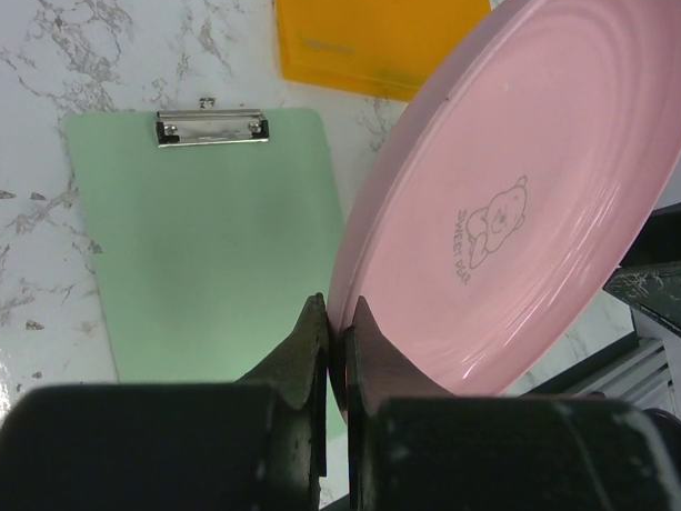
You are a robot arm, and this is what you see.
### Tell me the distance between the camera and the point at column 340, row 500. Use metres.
0.106 m

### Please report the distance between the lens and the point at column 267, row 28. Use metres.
0.411 m

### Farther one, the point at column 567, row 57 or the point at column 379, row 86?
the point at column 379, row 86

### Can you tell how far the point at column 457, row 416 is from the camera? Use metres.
0.032 m

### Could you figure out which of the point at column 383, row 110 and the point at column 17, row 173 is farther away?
the point at column 383, row 110

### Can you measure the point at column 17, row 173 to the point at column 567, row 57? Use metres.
0.340 m

